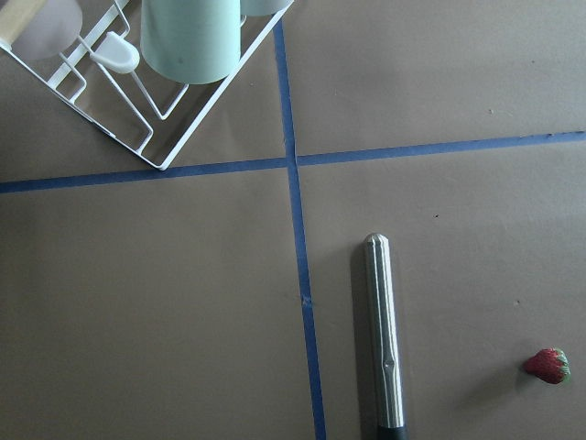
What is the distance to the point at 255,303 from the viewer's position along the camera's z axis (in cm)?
39.7

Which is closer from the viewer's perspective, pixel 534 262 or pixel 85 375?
pixel 85 375

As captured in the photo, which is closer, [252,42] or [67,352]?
[67,352]

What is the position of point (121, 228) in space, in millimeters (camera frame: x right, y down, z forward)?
(-159, 6, 394)

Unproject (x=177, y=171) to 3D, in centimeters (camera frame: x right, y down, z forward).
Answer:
(-11.0, -4.8, 40.2)

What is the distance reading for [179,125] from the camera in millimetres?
404

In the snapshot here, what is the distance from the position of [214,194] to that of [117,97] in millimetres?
129

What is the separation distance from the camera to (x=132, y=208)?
396mm

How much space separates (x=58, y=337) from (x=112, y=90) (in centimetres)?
23.3

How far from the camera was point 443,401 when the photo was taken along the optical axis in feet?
1.316

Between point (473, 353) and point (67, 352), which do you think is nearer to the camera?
point (67, 352)

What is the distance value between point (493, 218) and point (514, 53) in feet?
0.564

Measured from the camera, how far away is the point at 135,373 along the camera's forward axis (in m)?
0.385

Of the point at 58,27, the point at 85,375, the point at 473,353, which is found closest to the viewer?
the point at 58,27

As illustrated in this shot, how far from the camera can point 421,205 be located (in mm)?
415

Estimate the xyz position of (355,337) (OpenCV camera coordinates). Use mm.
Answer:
(58, 108, 401)

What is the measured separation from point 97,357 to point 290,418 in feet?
0.602

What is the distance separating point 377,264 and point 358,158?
0.105 m

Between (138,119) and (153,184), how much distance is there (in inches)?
2.48

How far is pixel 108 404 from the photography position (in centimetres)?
38.1

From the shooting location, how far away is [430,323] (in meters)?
0.406

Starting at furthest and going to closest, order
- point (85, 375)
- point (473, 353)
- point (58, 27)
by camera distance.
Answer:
point (473, 353) → point (85, 375) → point (58, 27)

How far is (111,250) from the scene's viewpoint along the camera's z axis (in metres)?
0.392
